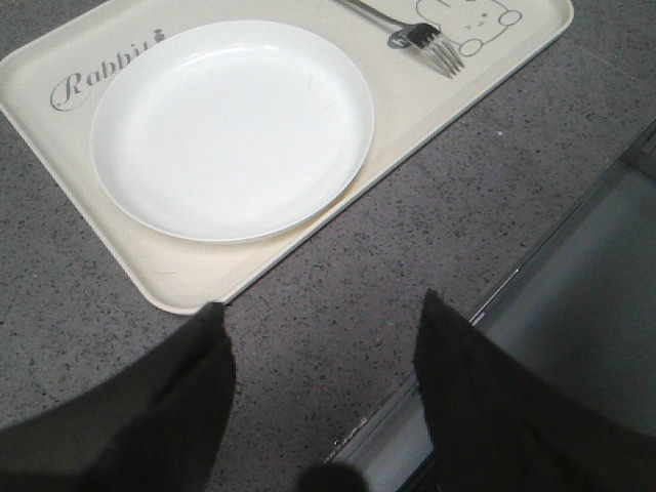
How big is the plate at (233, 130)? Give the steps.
Physical size ≈ 18.4 cm
Opposite edges: (91, 131), (372, 131)
Size in the image = 372 - 91 = 281 px
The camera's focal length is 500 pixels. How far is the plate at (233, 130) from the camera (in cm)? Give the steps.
Depth = focal length · physical size / size in the image = 500 · 18.4 / 281 = 32.7 cm
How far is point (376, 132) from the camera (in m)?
0.34
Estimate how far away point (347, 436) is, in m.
0.25
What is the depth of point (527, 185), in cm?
32.1
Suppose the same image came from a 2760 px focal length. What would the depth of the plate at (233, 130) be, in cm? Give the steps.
Depth = focal length · physical size / size in the image = 2760 · 18.4 / 281 = 180.7 cm
